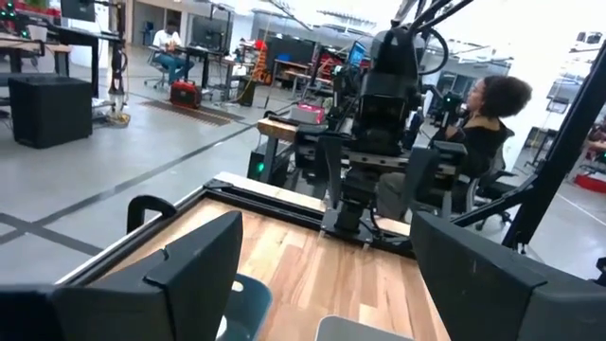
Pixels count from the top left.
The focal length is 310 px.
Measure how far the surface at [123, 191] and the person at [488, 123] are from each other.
2.65 m.

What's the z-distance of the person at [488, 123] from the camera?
1.81 m.

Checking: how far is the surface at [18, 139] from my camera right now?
2.79 m.

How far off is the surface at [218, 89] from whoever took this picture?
5.53 m.

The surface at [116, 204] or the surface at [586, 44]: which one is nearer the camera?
The surface at [116, 204].

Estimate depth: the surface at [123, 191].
2.43 m.

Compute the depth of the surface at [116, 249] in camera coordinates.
0.52 m.

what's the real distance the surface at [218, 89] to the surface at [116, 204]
3.72 m.

